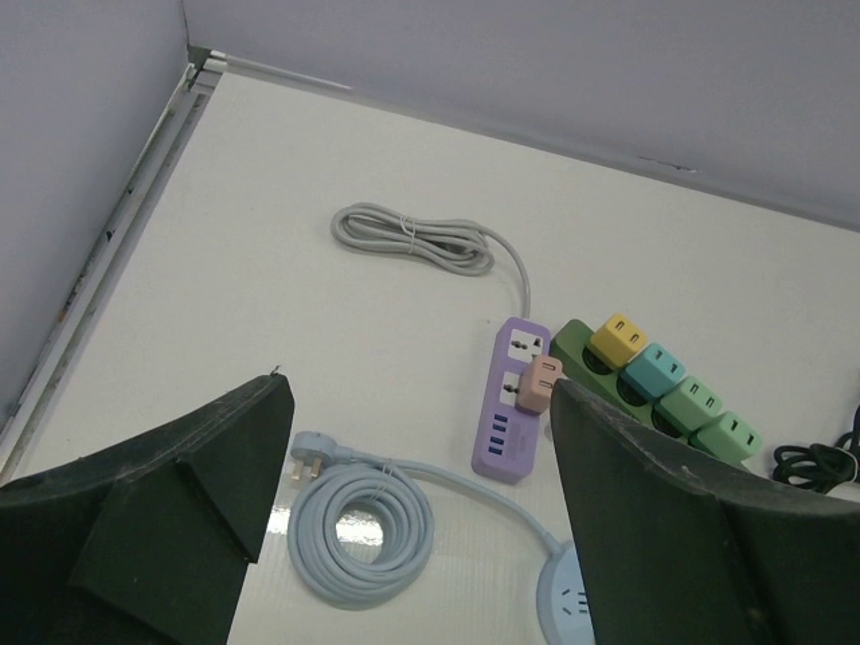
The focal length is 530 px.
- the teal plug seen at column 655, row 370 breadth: 0.050m.
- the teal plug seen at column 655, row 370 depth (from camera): 0.486m.
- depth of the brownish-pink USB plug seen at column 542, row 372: 0.456m.
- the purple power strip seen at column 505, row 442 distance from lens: 0.466m.
